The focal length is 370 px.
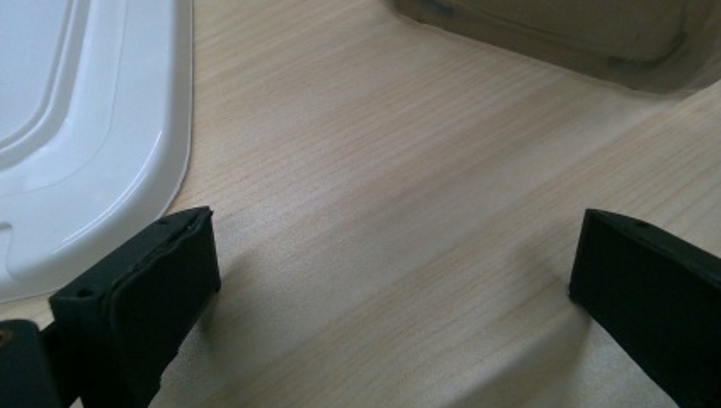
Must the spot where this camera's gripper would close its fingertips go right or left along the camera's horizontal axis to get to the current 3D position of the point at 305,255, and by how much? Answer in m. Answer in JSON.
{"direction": "left", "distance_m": 0.025}

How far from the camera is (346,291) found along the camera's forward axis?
0.097 meters

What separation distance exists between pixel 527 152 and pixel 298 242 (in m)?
0.077

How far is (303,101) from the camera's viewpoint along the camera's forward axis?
4.94 inches

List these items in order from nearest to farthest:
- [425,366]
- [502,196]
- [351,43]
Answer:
1. [425,366]
2. [502,196]
3. [351,43]

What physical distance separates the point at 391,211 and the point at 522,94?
6.5 cm

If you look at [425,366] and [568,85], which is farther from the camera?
[568,85]

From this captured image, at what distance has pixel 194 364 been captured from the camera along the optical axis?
0.090 m

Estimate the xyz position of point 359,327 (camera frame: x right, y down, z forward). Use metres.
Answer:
(0.000, 0.031, 0.093)

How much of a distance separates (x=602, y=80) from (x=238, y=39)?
133 mm

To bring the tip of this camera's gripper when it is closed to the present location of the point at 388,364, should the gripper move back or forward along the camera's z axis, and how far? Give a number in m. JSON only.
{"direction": "back", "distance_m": 0.023}

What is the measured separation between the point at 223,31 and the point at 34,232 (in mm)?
92

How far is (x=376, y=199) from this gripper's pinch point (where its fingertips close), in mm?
10

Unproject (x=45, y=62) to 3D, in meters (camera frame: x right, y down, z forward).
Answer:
(-0.108, -0.049, 0.126)

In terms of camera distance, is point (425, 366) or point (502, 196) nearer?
point (425, 366)

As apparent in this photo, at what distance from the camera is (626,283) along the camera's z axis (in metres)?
0.070

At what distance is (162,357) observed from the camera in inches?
2.56

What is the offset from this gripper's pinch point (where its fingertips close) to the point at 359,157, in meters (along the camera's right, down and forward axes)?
(-0.010, -0.021, 0.003)

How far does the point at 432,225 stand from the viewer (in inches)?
4.15

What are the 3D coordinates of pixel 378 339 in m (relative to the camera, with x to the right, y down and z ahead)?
(0.005, 0.034, 0.092)

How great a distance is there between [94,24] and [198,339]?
119 millimetres

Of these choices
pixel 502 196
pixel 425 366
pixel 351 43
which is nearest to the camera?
pixel 425 366

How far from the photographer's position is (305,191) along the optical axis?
110mm

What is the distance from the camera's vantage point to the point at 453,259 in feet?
0.331

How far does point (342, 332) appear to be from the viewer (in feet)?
0.304

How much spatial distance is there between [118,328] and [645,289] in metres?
0.089

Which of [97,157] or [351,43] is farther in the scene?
[351,43]
